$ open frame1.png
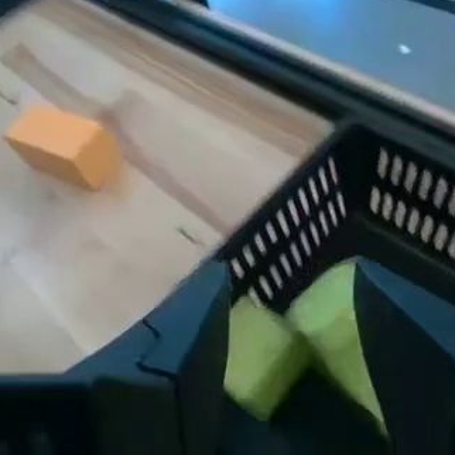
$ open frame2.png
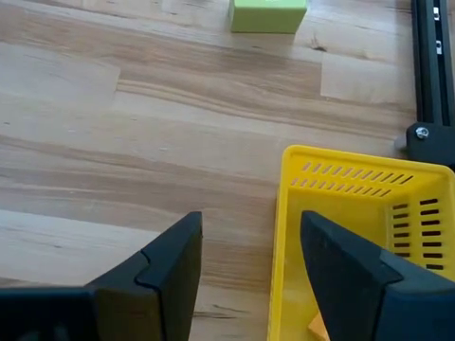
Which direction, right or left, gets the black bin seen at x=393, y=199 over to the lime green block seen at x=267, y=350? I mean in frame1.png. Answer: left
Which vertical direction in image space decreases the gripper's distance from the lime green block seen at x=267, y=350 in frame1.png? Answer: down
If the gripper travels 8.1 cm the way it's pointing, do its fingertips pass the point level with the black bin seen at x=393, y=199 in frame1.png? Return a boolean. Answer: false
